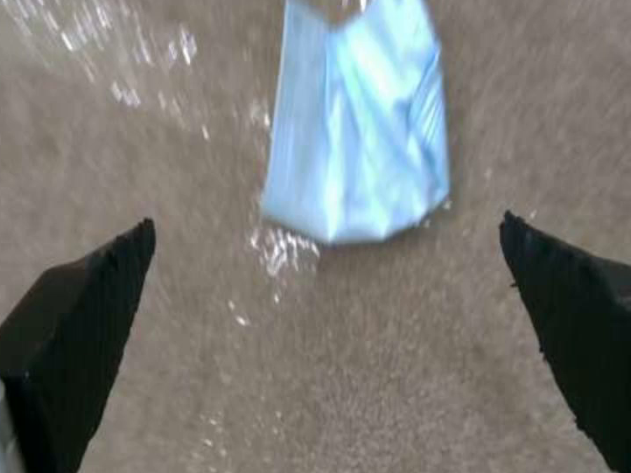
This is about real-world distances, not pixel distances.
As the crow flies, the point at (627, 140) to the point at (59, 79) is 298 millimeters.
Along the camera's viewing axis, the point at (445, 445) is 210 millimeters out.
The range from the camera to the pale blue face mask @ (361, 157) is 223 millimeters.
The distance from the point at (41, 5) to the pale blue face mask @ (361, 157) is 180 millimeters.
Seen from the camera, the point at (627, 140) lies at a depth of 228 millimeters.
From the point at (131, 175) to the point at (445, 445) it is 187 millimeters.
